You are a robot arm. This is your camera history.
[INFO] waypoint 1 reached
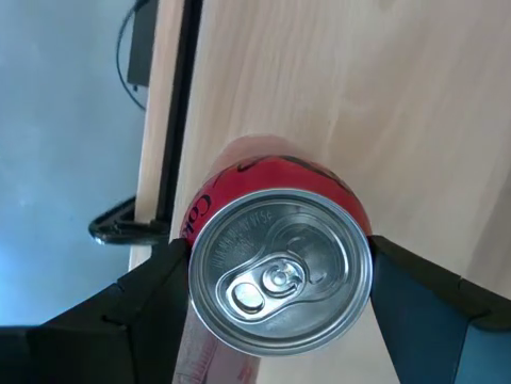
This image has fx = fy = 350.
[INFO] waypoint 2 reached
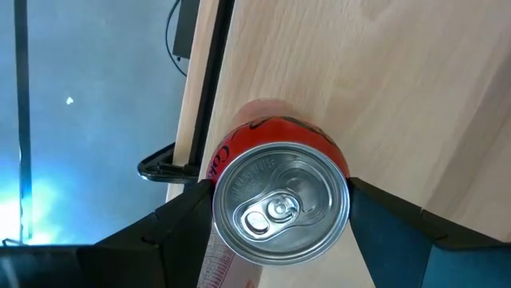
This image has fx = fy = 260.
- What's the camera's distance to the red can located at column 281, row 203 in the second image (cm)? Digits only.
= 10.0
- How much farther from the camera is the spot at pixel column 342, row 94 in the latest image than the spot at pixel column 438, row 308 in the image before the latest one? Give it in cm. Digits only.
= 13.0
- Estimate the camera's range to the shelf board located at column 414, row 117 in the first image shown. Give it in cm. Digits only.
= 20.1
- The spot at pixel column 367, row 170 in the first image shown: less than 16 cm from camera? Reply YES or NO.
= NO
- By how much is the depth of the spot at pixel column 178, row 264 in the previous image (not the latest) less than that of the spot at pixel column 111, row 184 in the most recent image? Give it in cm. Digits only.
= 126.2
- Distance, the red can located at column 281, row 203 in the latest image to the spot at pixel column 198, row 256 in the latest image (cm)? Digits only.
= 3.5
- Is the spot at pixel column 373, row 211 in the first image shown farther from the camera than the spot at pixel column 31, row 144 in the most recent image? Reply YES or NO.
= NO
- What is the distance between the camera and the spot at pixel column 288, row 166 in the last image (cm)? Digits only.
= 9.8
